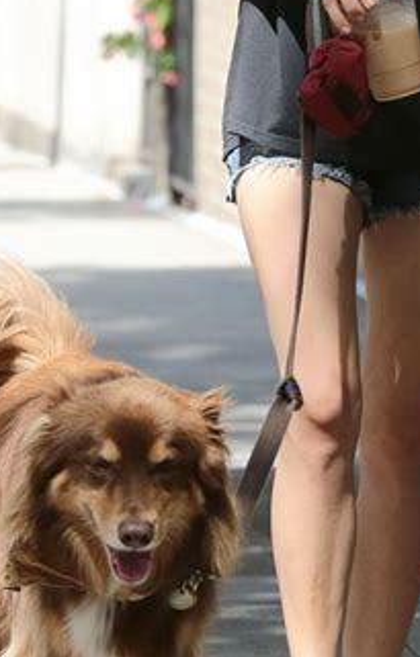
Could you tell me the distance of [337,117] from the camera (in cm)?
1110

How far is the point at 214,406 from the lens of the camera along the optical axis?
1071 cm

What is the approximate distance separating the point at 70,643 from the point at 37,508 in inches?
8.5

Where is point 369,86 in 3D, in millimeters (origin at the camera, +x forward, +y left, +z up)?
(11063, -239, 362)

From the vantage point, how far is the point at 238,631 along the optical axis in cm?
1602

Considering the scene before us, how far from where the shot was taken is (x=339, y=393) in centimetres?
1144

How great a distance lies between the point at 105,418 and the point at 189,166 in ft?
102

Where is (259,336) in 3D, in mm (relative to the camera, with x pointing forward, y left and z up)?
(29069, -193, -32)

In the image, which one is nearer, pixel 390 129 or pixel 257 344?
pixel 390 129

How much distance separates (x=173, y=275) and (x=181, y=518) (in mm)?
23614

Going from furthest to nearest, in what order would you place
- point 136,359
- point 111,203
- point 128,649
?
1. point 111,203
2. point 136,359
3. point 128,649

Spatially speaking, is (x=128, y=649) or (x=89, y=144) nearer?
(x=128, y=649)

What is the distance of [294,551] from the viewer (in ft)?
37.7

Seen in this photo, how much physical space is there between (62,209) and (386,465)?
97.4 feet

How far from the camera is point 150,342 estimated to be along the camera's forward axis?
28497 millimetres

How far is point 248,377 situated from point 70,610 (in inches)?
619

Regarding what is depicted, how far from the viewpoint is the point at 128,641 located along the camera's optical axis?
10655 mm

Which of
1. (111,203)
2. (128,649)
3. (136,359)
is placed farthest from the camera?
(111,203)

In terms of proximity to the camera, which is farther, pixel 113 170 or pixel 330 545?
pixel 113 170

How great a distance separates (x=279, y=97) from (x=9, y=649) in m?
1.00

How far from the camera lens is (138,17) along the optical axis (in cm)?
4270

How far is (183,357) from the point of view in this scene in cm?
2761

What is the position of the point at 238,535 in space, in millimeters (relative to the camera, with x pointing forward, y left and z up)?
(10814, -42, -303)
